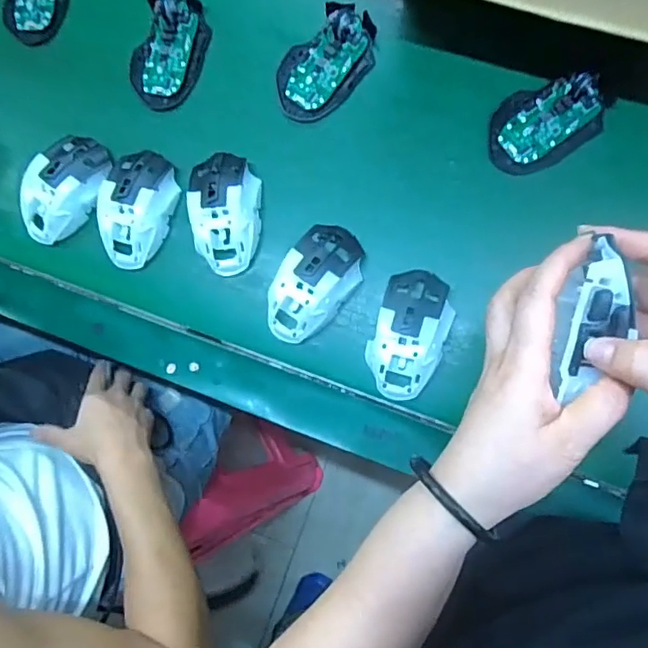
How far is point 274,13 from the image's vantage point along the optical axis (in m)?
0.577

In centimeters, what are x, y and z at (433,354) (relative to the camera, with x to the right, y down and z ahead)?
(9.7, 2.7, 48.7)

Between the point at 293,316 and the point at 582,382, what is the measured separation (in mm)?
295

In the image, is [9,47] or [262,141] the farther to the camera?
[9,47]

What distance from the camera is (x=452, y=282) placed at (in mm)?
517

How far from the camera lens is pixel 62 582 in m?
0.548

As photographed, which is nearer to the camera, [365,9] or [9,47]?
[365,9]

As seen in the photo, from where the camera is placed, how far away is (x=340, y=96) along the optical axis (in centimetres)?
55.8

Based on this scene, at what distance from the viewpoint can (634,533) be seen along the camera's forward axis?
1.066 ft

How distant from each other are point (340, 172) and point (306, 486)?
32.31 inches

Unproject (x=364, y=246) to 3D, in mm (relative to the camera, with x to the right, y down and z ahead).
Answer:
(39, -73, 533)

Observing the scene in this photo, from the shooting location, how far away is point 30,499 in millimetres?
593

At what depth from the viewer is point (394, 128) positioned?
547 mm

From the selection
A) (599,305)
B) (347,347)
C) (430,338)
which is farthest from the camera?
(347,347)

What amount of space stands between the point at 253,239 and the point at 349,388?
17.1 cm

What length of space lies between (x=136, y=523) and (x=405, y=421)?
0.278 metres

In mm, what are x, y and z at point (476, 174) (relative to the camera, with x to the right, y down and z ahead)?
(143, -139, 523)

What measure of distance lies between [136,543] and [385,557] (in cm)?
34.4

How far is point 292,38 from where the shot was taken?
567 mm

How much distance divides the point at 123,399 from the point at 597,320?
0.520 metres

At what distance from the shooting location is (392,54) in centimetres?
55.4

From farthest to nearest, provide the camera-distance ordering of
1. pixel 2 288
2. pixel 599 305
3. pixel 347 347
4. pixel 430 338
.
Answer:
pixel 2 288
pixel 347 347
pixel 430 338
pixel 599 305

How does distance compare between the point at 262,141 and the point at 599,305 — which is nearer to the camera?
the point at 599,305
